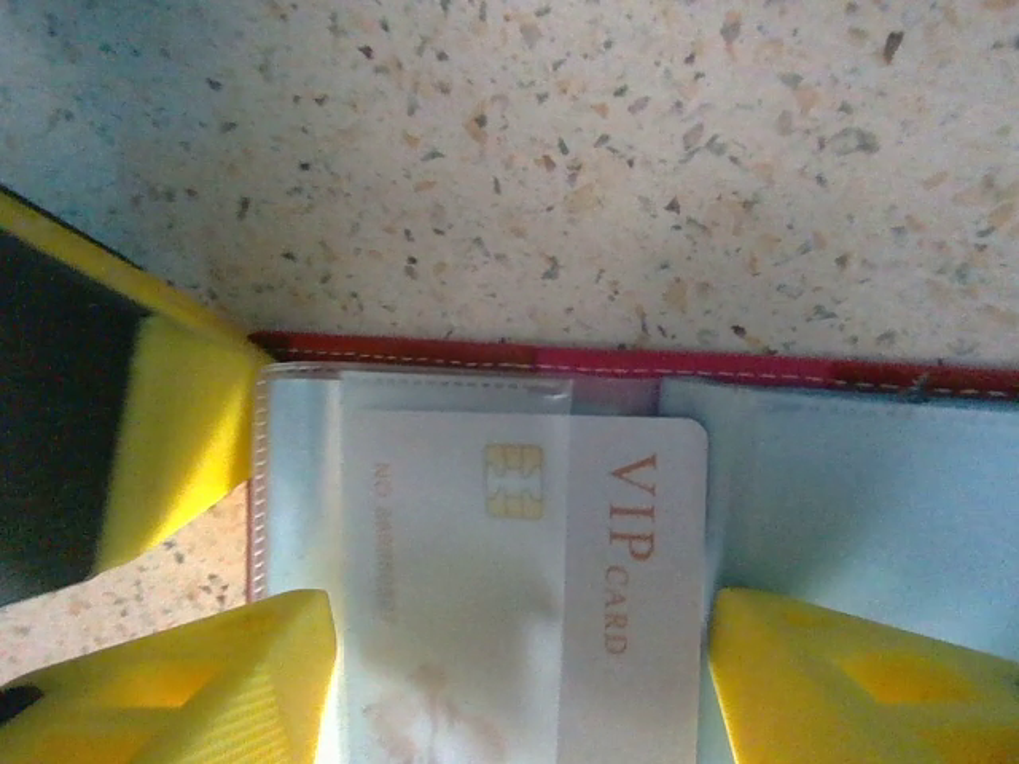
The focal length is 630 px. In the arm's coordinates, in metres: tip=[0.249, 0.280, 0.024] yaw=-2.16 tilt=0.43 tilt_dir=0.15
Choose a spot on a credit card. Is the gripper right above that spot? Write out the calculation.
Credit card: at (526, 605)
Where the gripper would land: (525, 612)
Gap right in the image ≈ -0.001 m
Gap up in the image ≈ 0.001 m
Image right, in the arm's axes = (cos(yaw), sin(yaw)) = (cos(-2.16), sin(-2.16)) = (-0.556, -0.831)
Image up, in the arm's axes = (-sin(yaw), cos(yaw)) = (0.831, -0.556)
Move = gap right × image right + gap up × image up = -0.001 × (-0.556, -0.831) + 0.001 × (0.831, -0.556) = (0.001, 0.000) m
Goal = tip + move = (0.249, 0.280) + (0.001, 0.000) = (0.250, 0.280) m
Length of the move = √(0.001² + 0.000²) = 0.001 m
Lined up (within 0.02 m)? 0.001 < 0.02, so yes
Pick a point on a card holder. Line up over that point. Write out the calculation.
Card holder: at (637, 362)
Where the gripper would land: (525, 612)
Gap right in the image ≈ 0.015 m
Gap up in the image ≈ 0.037 m
Image right, in the arm's axes = (cos(yaw), sin(yaw)) = (cos(-2.16), sin(-2.16)) = (-0.556, -0.831)
Image up, in the arm's axes = (-sin(yaw), cos(yaw)) = (0.831, -0.556)
Move = gap right × image right + gap up × image up = 0.015 × (-0.556, -0.831) + 0.037 × (0.831, -0.556) = (0.022, -0.033) m
Goal = tip + move = (0.249, 0.280) + (0.022, -0.033) = (0.271, 0.247) m
Length of the move = √(0.022² + (-0.033)²) = 0.040 m
Lined up already (within 0.02 m)? 0.040 ≥ 0.02, so no
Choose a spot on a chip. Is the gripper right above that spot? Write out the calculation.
Chip: at (515, 479)
Where the gripper would land: (525, 612)
Gap right in the image ≈ -0.003 m
Gap up in the image ≈ 0.020 m
Image right, in the arm's axes = (cos(yaw), sin(yaw)) = (cos(-2.16), sin(-2.16)) = (-0.556, -0.831)
Image up, in the arm's axes = (-sin(yaw), cos(yaw)) = (0.831, -0.556)
Move = gap right × image right + gap up × image up = -0.003 × (-0.556, -0.831) + 0.020 × (0.831, -0.556) = (0.018, -0.009) m
Goal = tip + move = (0.249, 0.280) + (0.018, -0.009) = (0.267, 0.271) m
Length of the move = √(0.018² + (-0.009)²) = 0.02012 m
Lined up (within 0.02 m)? 0.02012 ≥ 0.02, so no
